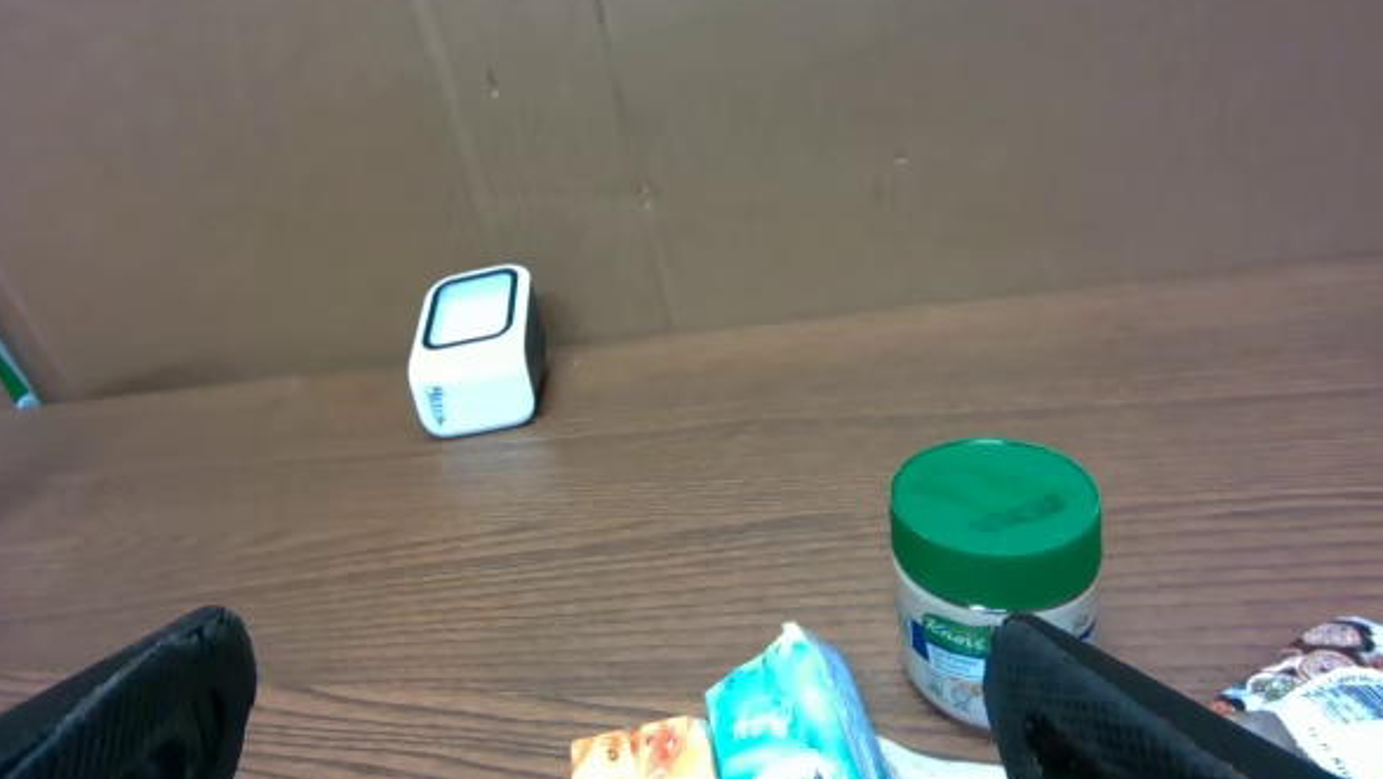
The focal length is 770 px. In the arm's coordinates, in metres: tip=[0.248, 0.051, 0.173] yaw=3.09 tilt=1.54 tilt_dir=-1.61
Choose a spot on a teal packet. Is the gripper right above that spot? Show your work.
Teal packet: pixel (789, 726)
Spot straight below the gripper: below the image
Error right in the image ≈ 0.020 m
Error up in the image ≈ 0.096 m
Image right, in the arm's axes = (cos(yaw), sin(yaw)) = (cos(3.09), sin(3.09)) = (-0.999, 0.052)
Image up, in the arm's axes = (-sin(yaw), cos(yaw)) = (-0.052, -0.999)
Move = error right · image right + error up · image up = 0.020 · (-0.999, 0.052) + 0.096 · (-0.052, -0.999) = (-0.025, -0.095) m
Target = tip + move = (0.248, 0.051) + (-0.025, -0.095) = (0.223, -0.044) m
Length of the move = √((-0.025)² + (-0.095)²) = 0.098 m
Lined up (within 0.02 m)? 0.098 ≥ 0.02, so no
